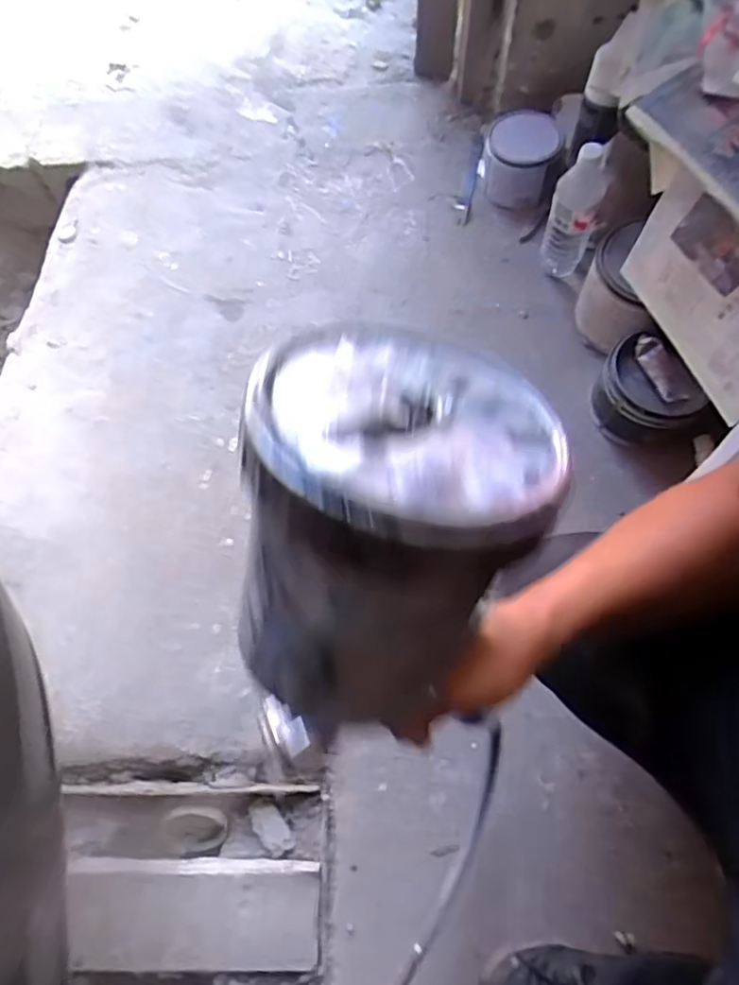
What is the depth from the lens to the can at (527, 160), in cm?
104.8
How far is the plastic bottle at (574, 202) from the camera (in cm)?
92.2
